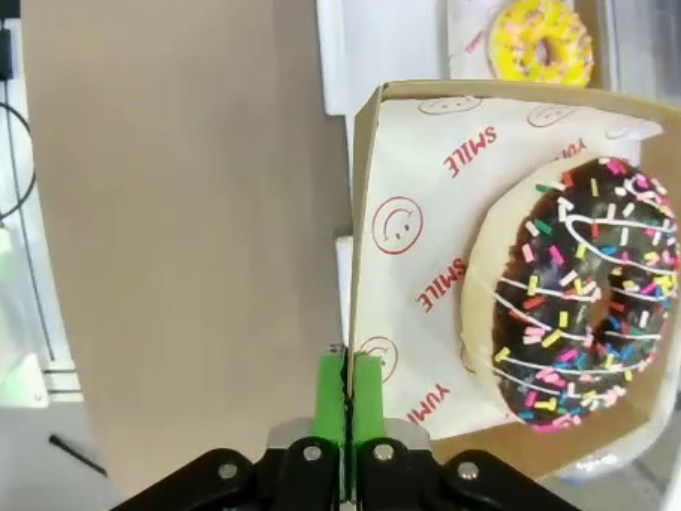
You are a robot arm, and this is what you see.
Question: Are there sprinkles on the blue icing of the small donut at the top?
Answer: Yes, but its icing is yellow.

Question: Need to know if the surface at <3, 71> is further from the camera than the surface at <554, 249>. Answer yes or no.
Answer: yes

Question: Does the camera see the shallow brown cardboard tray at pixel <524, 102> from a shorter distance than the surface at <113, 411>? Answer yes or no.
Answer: yes

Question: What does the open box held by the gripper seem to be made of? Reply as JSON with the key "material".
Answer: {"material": "cardboard"}

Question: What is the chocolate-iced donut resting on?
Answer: White paper with red print

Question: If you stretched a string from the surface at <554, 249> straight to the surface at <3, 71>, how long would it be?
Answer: about 59.3 centimeters

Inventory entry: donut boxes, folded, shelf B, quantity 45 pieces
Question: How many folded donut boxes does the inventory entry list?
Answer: The entry lists 45 pieces.

